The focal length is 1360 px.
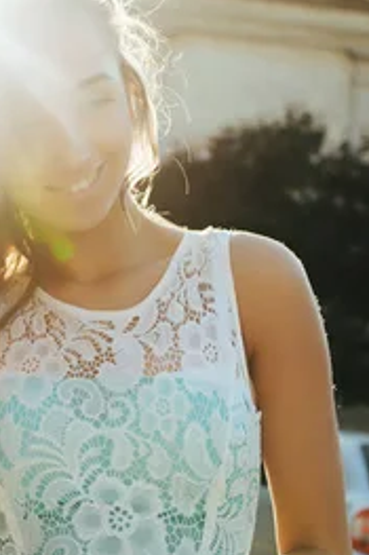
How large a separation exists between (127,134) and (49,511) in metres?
0.59

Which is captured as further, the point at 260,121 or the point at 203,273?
the point at 260,121

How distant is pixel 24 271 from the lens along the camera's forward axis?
88.4 inches

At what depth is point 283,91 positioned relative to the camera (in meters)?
31.0

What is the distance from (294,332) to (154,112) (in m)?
0.50

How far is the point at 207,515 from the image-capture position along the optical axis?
1.97 m

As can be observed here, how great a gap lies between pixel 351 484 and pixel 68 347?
8753mm

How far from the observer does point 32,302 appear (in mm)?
2173

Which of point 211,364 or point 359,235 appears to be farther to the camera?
point 359,235

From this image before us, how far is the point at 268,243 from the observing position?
2140mm

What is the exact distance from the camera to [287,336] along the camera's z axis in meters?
2.04

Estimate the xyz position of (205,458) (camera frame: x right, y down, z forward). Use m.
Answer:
(0.03, 0.26, 1.94)

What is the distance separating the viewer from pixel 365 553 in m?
10.3

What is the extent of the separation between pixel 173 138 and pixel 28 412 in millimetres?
26112

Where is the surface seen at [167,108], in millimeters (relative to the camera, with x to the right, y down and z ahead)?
(-36, -352, 2852)

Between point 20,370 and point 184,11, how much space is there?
28.7 m

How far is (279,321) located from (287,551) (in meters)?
0.34

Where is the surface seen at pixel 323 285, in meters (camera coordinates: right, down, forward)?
(2.13, 0.13, 21.03)

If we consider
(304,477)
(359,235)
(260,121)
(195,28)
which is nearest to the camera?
(304,477)

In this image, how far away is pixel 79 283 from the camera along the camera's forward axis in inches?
86.2

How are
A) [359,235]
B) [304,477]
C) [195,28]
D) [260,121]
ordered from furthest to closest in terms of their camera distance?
[195,28]
[260,121]
[359,235]
[304,477]

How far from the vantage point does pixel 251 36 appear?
30482mm

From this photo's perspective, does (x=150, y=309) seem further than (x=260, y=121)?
No
